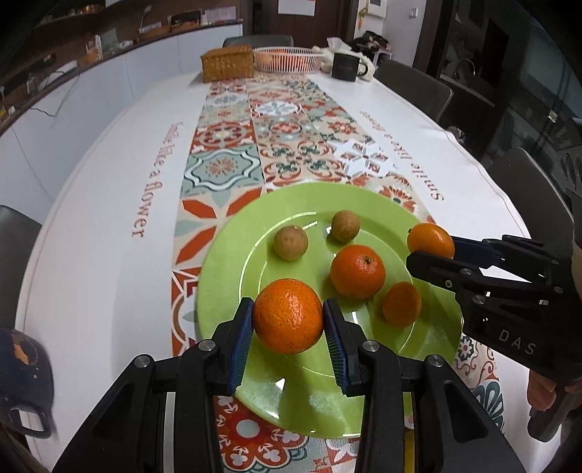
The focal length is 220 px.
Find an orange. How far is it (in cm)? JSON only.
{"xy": [287, 317], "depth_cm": 9.9}
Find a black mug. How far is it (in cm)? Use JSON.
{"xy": [346, 64], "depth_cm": 51.0}
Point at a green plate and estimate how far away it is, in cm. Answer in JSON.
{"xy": [294, 391], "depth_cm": 12.1}
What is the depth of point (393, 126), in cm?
37.1
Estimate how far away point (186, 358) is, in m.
0.066
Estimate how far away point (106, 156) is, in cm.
29.1
